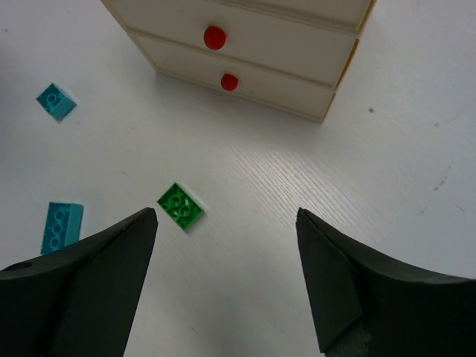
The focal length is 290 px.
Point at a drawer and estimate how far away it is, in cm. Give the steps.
Pixel: (291, 94)
Edges: (141, 48), (328, 106)
Size in the image = √((328 - 141)² + (106 - 48)²) = 196 px
Physical size ≈ 22.1 cm
Distance from the camera = focal length · physical size / size in the image = 290 · 22.1 / 196 = 32.7 cm
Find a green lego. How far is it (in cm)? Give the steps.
Pixel: (175, 202)
Edges: (165, 191), (195, 221)
Size in the image = √((195 - 165)² + (221 - 191)²) = 42 px
Physical size ≈ 4.9 cm
Distance from the camera = focal length · physical size / size in the image = 290 · 4.9 / 42 = 33.8 cm
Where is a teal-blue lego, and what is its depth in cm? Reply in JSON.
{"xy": [65, 216], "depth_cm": 34.7}
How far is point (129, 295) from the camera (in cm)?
10.9
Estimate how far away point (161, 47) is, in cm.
31.7
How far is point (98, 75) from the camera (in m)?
0.396
